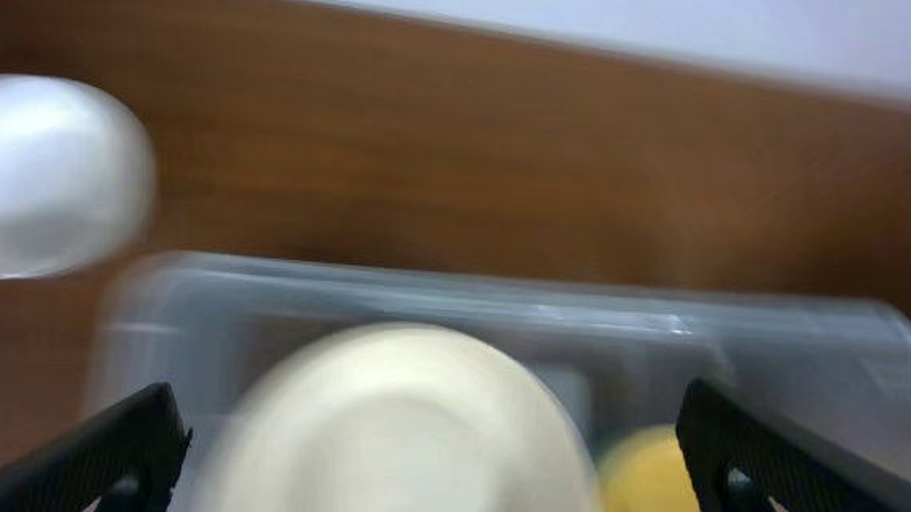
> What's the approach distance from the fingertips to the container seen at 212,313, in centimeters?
20
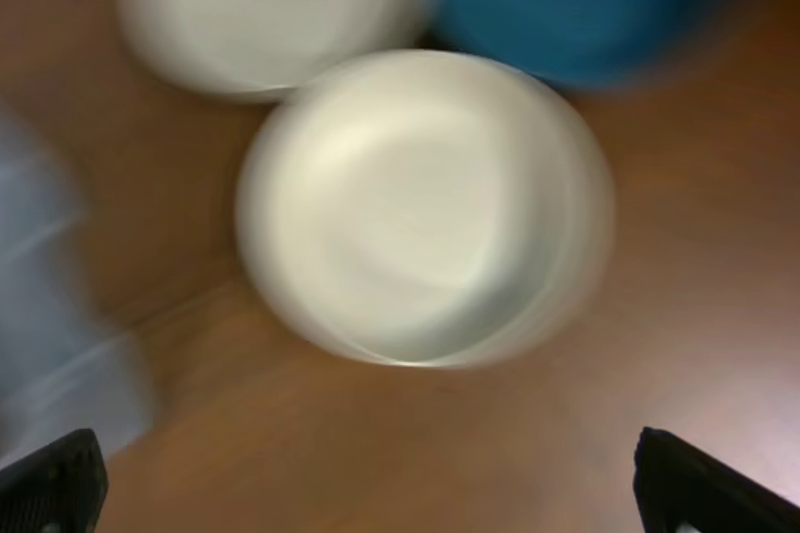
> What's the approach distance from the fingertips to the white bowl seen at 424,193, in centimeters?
29
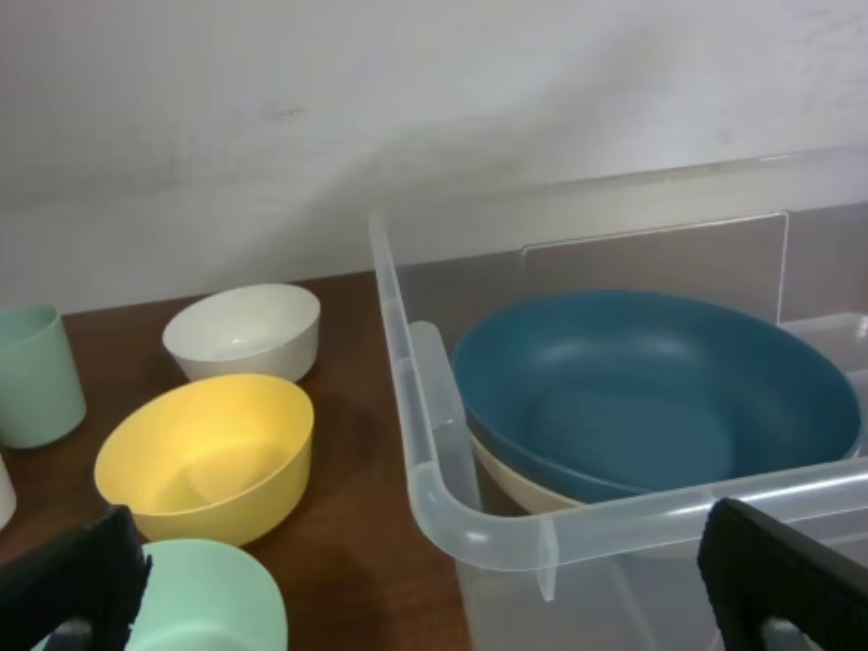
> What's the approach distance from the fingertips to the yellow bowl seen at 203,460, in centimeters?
23
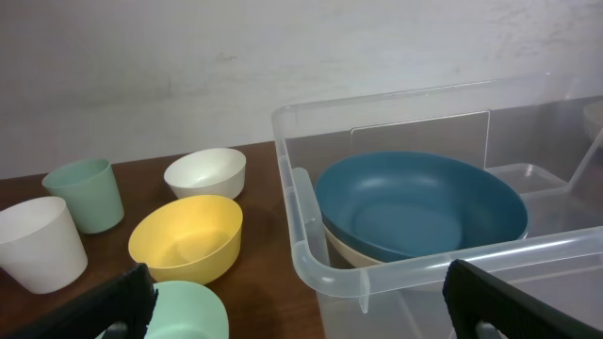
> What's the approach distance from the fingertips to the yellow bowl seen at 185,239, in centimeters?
23
